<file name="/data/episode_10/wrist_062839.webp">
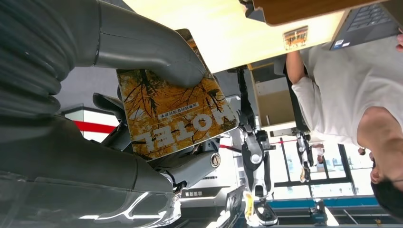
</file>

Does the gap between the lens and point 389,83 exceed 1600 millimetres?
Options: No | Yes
No
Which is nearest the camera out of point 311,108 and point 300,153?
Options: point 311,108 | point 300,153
point 311,108
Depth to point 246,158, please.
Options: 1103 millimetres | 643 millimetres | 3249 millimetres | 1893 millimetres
1893 millimetres
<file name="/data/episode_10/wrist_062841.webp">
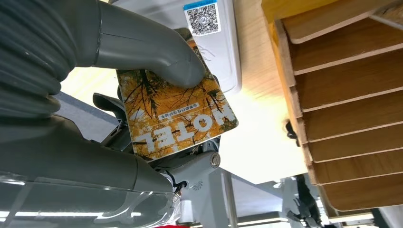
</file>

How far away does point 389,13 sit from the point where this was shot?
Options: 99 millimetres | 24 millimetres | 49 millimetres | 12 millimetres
99 millimetres
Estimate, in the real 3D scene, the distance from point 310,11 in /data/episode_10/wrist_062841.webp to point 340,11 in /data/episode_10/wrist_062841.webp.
16 millimetres
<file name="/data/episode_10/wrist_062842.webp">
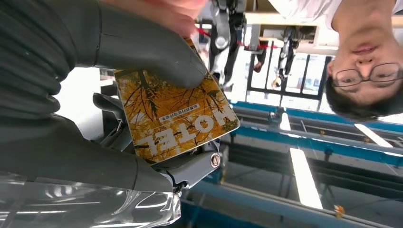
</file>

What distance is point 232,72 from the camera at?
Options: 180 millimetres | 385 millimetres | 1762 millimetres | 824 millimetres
1762 millimetres
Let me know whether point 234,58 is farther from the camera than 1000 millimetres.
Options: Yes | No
Yes
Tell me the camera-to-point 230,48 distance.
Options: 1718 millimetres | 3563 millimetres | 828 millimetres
1718 millimetres
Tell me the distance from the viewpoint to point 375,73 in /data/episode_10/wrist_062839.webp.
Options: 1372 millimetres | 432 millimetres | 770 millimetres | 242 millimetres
770 millimetres
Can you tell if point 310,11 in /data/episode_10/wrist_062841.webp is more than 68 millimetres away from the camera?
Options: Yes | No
Yes
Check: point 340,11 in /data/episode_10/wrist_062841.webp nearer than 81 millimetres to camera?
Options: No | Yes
No
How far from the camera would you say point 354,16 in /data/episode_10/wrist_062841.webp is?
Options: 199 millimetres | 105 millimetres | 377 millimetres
105 millimetres
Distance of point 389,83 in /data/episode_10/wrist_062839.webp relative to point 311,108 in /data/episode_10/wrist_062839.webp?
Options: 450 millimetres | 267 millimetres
267 millimetres
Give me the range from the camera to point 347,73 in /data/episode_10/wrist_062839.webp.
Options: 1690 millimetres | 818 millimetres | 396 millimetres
818 millimetres
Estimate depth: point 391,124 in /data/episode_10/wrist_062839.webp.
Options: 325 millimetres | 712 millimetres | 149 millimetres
712 millimetres
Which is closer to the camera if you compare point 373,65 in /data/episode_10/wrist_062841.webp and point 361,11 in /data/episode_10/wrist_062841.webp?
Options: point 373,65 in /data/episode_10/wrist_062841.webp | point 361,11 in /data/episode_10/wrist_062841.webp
point 361,11 in /data/episode_10/wrist_062841.webp
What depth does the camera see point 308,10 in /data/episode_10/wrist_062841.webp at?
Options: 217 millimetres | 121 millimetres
121 millimetres
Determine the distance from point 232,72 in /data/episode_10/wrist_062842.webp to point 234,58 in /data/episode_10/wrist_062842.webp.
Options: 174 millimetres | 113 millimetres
113 millimetres
